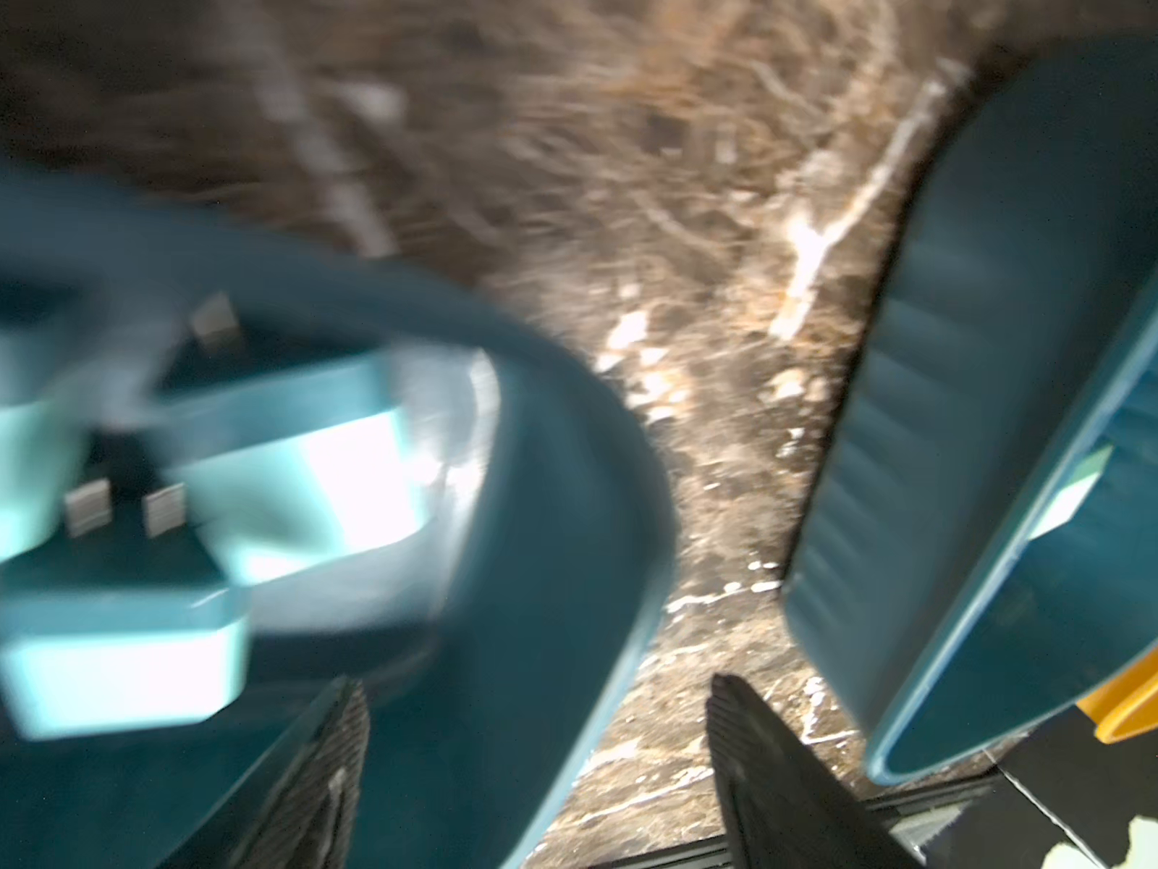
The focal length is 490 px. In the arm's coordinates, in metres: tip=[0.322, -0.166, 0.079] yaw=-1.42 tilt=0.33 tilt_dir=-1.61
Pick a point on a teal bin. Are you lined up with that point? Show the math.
Teal bin: pixel (1016, 538)
Where the gripper would land: (473, 520)
Gap right in the image: about 0.117 m
Gap up in the image: about 0.012 m (measured in the arm's xy plane; from this camera angle, the point appears below the landing spot)
Image right, in the arm's axes = (cos(yaw), sin(yaw)) = (cos(-1.42), sin(-1.42)) = (0.150, -0.989)
Image up, in the arm's axes = (-sin(yaw), cos(yaw)) = (0.989, 0.150)
Move = gap right * image right + gap up * image up = 0.117 * (0.150, -0.989) + 0.012 * (0.989, 0.150) = (0.029, -0.114) m
Target = tip + move = (0.322, -0.166) + (0.029, -0.114) = (0.351, -0.280) m
Distance to move = sqrt(0.029^2 + (-0.114)^2) = 0.118 m
Lined up (within 0.02 m)? 0.118 >= 0.02, so no
